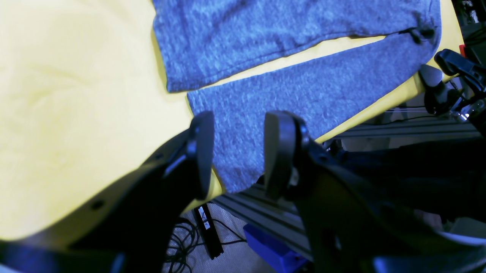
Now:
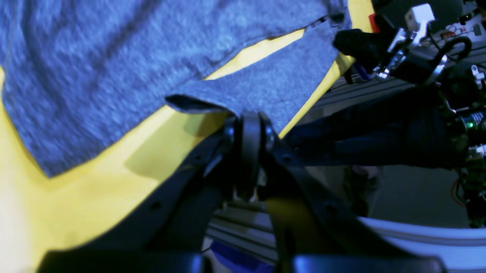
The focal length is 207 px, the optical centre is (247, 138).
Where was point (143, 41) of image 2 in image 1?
[248, 15]
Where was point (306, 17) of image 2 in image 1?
[393, 24]
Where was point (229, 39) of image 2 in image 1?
[315, 28]
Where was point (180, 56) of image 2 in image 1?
[273, 31]
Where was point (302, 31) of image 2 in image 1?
[384, 36]
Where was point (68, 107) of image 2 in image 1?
[191, 47]
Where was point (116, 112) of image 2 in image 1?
[218, 62]
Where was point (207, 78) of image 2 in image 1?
[288, 57]
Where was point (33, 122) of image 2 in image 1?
[172, 48]
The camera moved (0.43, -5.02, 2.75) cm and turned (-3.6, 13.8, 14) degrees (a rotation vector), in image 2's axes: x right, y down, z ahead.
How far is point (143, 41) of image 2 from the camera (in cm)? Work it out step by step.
In image 1: (248, 15)
Lens distortion: small
With the camera's turn undone = (248, 15) rotated by (3.6, -13.8, -14) degrees = (162, 0)
Disparity in y = 0 - 41 = -41 px
Pixels from centre = 0 - 138 = -138 px
Depth = (focal length * move down - pixels from centre * move ahead) / disparity = (207 * (-5.02) - (-138) * 2.75) / (-41) = (-1039.14 - (-379.5)) / (-41) = -659.64 / (-41) = 16.1 cm
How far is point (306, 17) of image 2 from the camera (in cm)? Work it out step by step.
In image 1: (393, 24)
Lens distortion: small
With the camera's turn undone = (393, 24) rotated by (3.6, -13.8, -14) degrees = (303, -4)
Disparity in y = -4 - 17 = -21 px
Pixels from centre = -4 - 138 = -142 px
Depth = (focal length * move down - pixels from centre * move ahead) / disparity = (207 * (-5.02) - (-142) * 2.75) / (-21) = (-1039.14 - (-390.5)) / (-21) = -648.64 / (-21) = 30.9 cm
